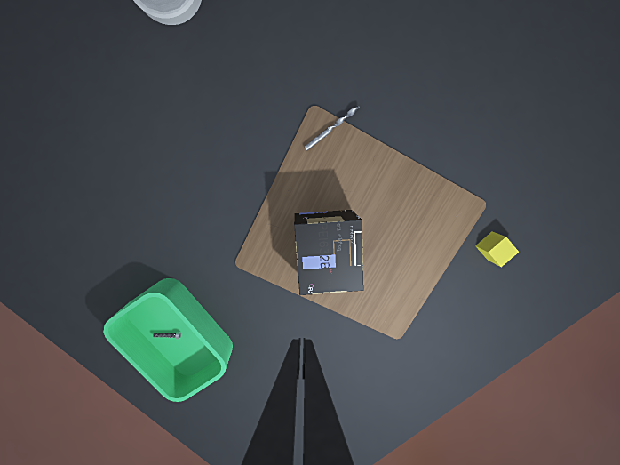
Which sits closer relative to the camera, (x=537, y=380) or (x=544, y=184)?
(x=544, y=184)

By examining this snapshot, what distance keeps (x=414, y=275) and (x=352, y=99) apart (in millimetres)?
294

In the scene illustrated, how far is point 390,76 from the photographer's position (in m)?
0.428

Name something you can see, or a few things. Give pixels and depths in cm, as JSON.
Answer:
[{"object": "bolt", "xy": [167, 335], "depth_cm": 49.5}, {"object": "cube", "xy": [496, 248], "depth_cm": 46.1}, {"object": "bin", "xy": [170, 356], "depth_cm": 51.5}, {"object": "box", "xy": [329, 252], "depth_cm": 39.9}]

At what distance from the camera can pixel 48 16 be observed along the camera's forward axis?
1.287ft

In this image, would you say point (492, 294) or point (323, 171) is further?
point (492, 294)

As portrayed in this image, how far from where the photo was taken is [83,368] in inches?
49.85

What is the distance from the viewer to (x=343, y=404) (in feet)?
1.833

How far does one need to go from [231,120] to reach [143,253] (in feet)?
0.814

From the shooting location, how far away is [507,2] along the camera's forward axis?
0.412 meters

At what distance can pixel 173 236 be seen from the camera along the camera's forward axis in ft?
1.537

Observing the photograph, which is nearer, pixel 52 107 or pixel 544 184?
pixel 52 107

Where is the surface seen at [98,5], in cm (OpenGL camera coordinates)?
(-27.5, 29.4, -39.2)

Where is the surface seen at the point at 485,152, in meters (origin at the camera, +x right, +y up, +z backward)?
(0.268, 0.122, -0.460)

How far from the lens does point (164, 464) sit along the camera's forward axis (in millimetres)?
1405

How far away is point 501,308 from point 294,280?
366 mm

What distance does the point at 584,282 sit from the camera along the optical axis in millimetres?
521

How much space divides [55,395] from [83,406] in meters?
0.121
